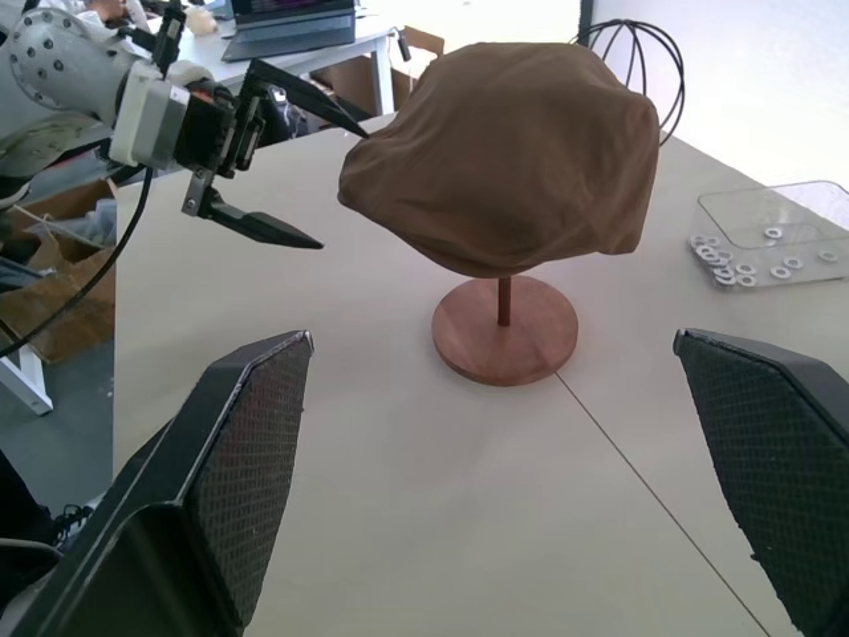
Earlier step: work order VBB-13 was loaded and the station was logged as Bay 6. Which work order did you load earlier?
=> Work order VBB-13
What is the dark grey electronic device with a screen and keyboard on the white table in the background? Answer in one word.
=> Laptop
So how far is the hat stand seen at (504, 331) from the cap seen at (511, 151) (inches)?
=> The distance is about 8.8 inches.
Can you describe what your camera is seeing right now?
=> A brown fabric item hangs over a stand with a round reddish-brown base on a pale table, with another robot arm's open gripper beside it and a clear tray of small rings to the right.
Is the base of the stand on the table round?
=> Yes, the base of the stand is round.
